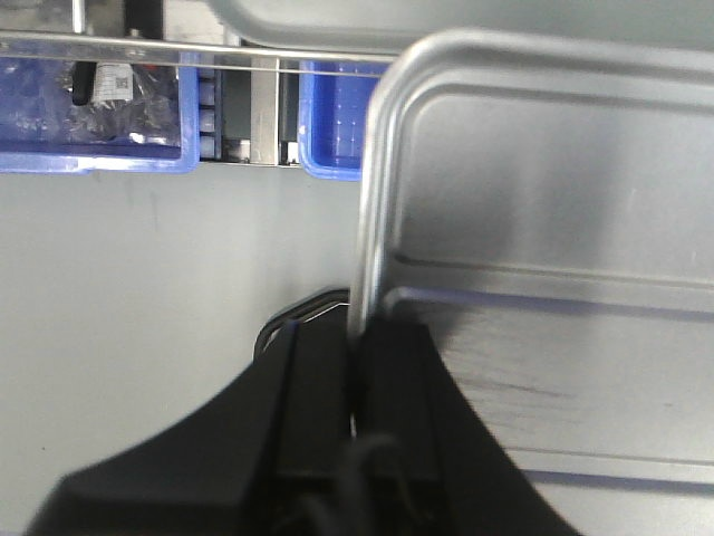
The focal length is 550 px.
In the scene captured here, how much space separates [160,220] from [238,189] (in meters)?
0.141

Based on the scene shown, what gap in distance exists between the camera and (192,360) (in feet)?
3.223

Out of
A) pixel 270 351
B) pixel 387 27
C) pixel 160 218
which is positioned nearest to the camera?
pixel 270 351

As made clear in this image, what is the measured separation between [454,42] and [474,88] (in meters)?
0.012

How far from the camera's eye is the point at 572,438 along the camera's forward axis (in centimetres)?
14.4

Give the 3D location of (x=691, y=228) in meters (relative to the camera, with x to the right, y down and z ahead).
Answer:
(0.081, -0.004, 0.131)

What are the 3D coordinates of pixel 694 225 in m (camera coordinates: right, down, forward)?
(0.082, -0.004, 0.130)

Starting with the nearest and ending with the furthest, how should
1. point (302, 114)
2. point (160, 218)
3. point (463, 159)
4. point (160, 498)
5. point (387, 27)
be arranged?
point (160, 498) → point (463, 159) → point (387, 27) → point (302, 114) → point (160, 218)

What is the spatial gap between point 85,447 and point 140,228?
0.406 meters

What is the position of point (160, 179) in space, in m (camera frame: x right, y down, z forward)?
(-0.314, -0.111, 0.951)

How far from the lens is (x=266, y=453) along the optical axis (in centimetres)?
7.0

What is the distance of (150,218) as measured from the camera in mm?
940

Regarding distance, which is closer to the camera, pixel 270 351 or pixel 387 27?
pixel 270 351

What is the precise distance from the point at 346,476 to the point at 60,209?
3.289 feet

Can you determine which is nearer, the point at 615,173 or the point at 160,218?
the point at 615,173

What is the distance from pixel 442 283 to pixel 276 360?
51mm

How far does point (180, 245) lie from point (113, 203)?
13.3 cm

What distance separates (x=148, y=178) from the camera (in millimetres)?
929

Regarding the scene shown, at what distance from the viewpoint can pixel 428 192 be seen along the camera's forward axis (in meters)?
0.128

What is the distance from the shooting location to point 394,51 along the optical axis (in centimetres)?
15.7

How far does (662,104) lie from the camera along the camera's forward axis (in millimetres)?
123

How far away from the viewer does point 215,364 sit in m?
1.001
